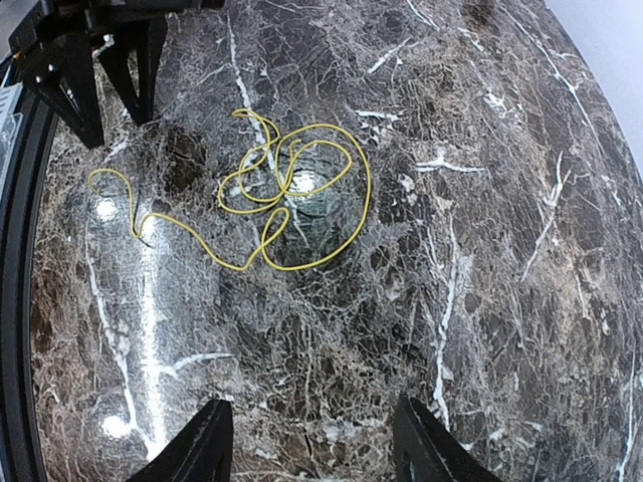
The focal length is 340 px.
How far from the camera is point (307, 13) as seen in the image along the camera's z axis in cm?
32.9

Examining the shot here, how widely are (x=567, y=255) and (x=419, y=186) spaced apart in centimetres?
16.7

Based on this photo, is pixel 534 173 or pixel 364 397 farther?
pixel 534 173

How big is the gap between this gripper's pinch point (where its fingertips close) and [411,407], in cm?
2.9

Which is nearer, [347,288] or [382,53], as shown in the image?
[347,288]

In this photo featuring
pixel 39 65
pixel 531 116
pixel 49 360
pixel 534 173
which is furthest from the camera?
pixel 531 116

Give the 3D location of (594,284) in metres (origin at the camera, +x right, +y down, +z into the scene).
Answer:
(0.283, 0.043, 0.263)

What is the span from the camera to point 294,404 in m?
0.222

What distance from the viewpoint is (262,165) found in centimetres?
27.0

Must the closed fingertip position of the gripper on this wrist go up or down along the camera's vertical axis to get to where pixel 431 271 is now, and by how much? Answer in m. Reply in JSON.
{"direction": "up", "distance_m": 0.029}

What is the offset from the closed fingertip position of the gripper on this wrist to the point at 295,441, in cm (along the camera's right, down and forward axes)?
(-1.2, 8.8, 12.1)

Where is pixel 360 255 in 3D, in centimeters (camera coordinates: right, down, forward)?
(3.6, 1.0, 25.5)

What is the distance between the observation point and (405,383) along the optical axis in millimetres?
231

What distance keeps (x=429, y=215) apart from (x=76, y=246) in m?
0.293

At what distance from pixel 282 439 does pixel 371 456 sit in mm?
65

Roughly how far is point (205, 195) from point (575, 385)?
369mm

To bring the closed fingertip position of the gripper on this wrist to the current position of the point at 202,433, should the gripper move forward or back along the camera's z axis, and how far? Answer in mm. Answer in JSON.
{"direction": "back", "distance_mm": 21}

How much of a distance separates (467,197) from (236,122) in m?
0.210

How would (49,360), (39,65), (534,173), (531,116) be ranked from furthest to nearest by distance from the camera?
(531,116) > (534,173) > (49,360) > (39,65)

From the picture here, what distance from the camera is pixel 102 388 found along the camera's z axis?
0.212 meters

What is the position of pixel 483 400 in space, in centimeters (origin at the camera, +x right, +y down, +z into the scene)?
(13.6, 12.5, 22.9)

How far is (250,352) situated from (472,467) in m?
0.192

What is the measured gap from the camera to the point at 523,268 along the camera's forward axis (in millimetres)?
262

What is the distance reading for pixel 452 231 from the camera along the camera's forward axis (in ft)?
0.873

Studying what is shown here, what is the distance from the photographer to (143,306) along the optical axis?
0.232 m

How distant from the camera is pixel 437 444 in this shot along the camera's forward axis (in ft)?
0.217

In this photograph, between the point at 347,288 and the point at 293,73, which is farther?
the point at 293,73
